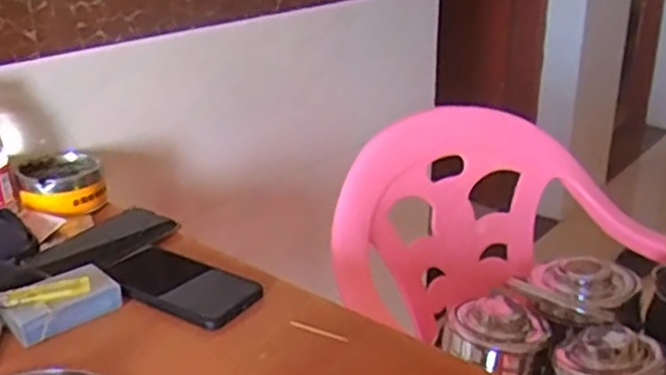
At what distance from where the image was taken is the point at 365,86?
55.47 inches

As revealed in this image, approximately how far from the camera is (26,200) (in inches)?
33.39

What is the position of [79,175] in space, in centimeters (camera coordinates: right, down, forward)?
(-31.0, -1.5, 87.1)

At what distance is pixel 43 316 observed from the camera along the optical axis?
63.2 cm

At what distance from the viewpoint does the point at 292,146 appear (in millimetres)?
1391

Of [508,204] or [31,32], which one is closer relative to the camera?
[31,32]

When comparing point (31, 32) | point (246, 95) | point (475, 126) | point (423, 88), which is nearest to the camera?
point (31, 32)

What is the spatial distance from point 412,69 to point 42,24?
79.8 centimetres

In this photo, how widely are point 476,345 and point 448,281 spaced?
18.4cm

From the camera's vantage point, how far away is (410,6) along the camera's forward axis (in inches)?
52.01

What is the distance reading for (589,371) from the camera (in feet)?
2.611

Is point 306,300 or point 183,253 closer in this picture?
point 306,300

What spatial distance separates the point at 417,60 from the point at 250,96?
0.391m

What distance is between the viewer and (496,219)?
1.081 metres

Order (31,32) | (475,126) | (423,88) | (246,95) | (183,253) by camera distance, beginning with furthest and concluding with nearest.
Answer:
(423,88)
(246,95)
(475,126)
(31,32)
(183,253)

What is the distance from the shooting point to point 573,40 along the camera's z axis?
88.17 inches

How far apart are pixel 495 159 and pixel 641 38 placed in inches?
68.47

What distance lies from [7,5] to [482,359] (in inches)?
27.70

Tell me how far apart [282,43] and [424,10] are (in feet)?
1.071

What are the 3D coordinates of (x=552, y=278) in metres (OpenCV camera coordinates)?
(0.296, 0.123, 0.951)

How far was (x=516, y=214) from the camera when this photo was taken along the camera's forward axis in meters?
1.094

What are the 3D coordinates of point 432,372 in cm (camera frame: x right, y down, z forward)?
(8.1, 15.1, 58.2)
